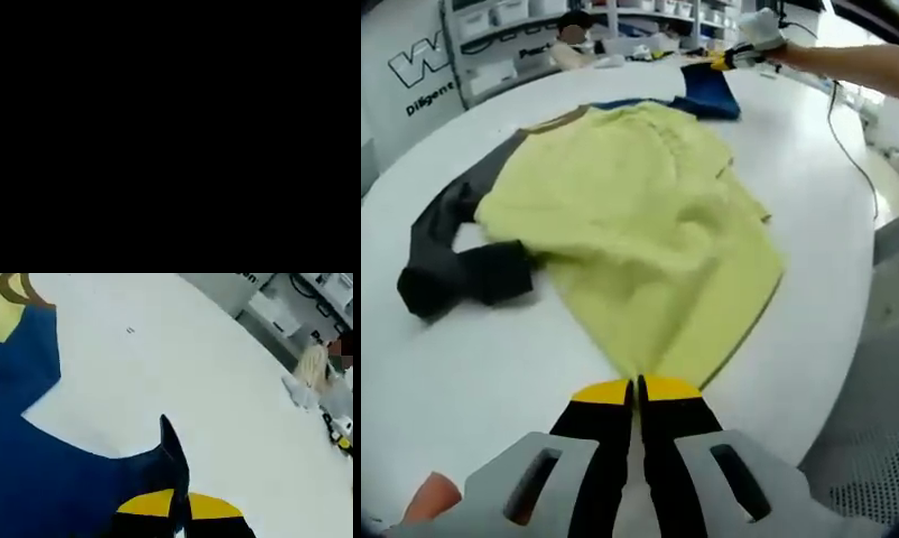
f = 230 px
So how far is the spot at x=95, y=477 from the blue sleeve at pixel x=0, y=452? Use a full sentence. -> The estimated distance from the blue sleeve at pixel x=0, y=452 to the spot at x=95, y=477 is 80 millimeters.
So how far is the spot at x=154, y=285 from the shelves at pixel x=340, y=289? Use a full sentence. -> The estimated distance from the shelves at pixel x=340, y=289 to the spot at x=154, y=285 is 1635 millimeters.
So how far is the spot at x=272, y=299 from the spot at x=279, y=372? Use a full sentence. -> The estimated distance from the spot at x=279, y=372 to the spot at x=272, y=299 is 1356 millimeters.
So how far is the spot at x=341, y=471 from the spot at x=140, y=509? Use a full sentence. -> The estimated distance from the spot at x=140, y=509 to the spot at x=341, y=471 is 677 millimeters.
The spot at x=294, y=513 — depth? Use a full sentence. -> The depth of the spot at x=294, y=513 is 286 millimeters.
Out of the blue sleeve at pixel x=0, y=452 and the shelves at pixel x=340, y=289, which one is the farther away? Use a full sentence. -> In this photo, of the blue sleeve at pixel x=0, y=452 and the shelves at pixel x=340, y=289, the more distant one is the shelves.
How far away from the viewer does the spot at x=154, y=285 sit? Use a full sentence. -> Measured from the camera, the spot at x=154, y=285 is 546 millimeters away.
